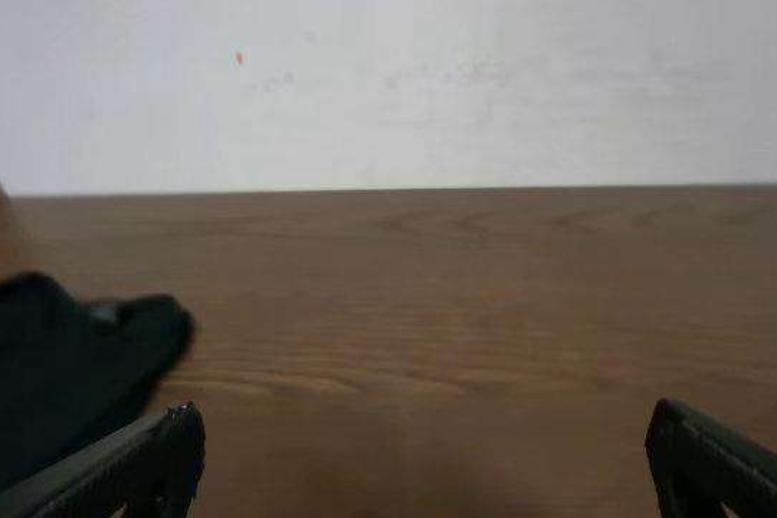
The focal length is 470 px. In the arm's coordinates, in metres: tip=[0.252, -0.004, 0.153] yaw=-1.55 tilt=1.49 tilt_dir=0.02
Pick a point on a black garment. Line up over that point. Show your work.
Black garment: at (39, 366)
Spot straight below the gripper: below the image
Gap right in the image ≈ -0.247 m
Gap up in the image ≈ 0.158 m
Image right, in the arm's axes = (cos(yaw), sin(yaw)) = (cos(-1.55), sin(-1.55)) = (0.021, -1.000)
Image up, in the arm's axes = (-sin(yaw), cos(yaw)) = (1.000, 0.021)
Move = gap right × image right + gap up × image up = -0.247 × (0.021, -1.000) + 0.158 × (1.000, 0.021) = (0.153, 0.250) m
Goal = tip + move = (0.252, -0.004) + (0.153, 0.250) = (0.405, 0.246) m
Distance to move = √(0.153² + 0.250²) = 0.293 m
Lined up before moving (within 0.02 m)? 0.293 ≥ 0.02, so no
